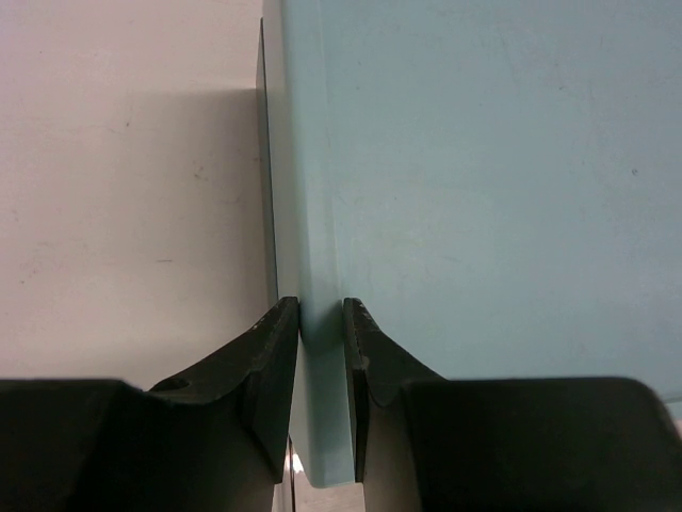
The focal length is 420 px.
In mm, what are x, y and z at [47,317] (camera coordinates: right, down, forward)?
(-194, 36, 270)

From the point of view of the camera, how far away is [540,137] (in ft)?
0.664

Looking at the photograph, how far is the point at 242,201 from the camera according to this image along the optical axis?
1.004ft

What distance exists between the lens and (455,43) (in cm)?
20.0

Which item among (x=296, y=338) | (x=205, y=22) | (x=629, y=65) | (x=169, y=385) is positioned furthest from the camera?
(x=205, y=22)

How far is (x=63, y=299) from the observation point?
0.273 m

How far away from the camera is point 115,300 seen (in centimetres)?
28.0

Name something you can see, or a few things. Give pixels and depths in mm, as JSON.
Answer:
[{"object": "teal box", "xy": [480, 160], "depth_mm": 196}]

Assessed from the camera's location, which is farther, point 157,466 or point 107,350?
point 107,350

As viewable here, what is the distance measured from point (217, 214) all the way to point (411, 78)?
171 mm

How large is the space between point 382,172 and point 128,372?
21.7 cm

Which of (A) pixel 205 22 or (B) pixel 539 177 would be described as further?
(A) pixel 205 22

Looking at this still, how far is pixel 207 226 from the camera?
29.8 cm

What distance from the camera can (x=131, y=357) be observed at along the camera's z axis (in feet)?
0.913

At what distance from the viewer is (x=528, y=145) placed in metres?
0.201

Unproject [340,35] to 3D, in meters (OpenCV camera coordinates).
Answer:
(-0.002, -0.103, 0.190)

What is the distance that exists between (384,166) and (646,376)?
0.161 meters

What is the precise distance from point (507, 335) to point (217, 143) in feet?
0.779
